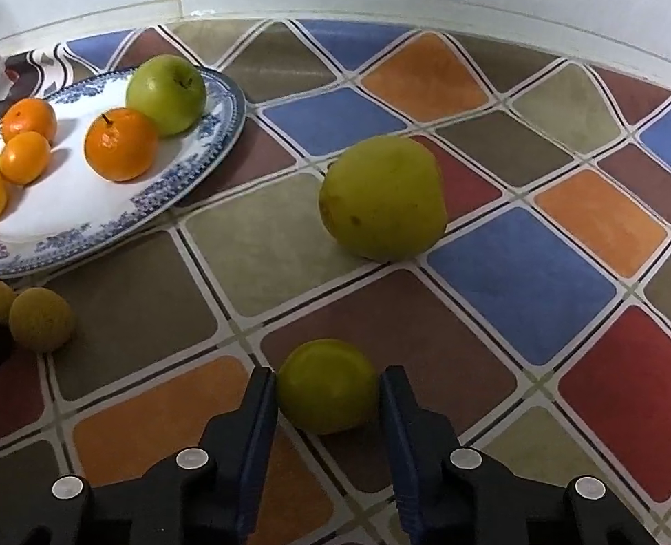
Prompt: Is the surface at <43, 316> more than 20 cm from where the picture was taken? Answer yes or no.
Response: no

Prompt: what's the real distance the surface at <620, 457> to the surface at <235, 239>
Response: approximately 17.9 cm

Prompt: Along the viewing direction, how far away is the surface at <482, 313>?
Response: approximately 15.8 cm

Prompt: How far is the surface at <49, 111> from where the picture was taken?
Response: approximately 22.4 cm

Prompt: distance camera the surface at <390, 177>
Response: approximately 14.5 cm

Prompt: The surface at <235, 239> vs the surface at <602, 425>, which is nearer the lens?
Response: the surface at <602, 425>

